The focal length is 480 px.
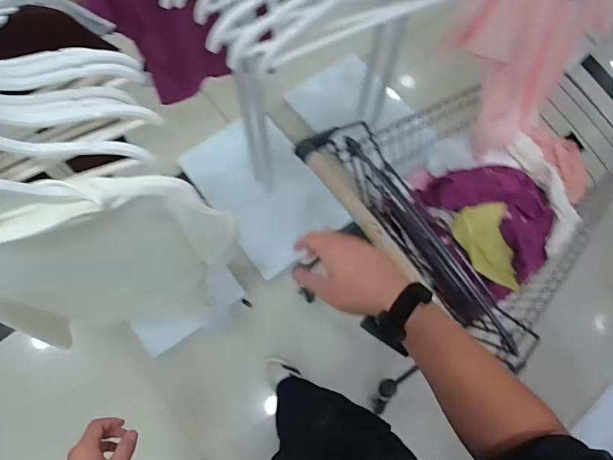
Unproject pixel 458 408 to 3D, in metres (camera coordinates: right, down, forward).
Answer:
(0.163, 0.178, 0.447)

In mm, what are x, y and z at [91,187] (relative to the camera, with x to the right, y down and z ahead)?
(-199, -41, 410)

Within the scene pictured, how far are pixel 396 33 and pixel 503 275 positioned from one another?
0.803 metres

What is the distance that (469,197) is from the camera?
96.7 cm

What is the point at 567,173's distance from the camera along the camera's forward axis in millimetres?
1199

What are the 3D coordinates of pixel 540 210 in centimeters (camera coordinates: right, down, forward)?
(54.0, -4.7, 99.2)

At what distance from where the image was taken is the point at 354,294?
498 millimetres

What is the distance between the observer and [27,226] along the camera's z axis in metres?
0.394

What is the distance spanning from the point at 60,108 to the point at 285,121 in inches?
55.83

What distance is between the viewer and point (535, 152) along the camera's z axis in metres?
1.109

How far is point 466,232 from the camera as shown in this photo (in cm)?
99.4

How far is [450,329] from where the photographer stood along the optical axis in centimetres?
46.0

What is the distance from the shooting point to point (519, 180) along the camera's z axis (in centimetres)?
107.4

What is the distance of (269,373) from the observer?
4.908ft
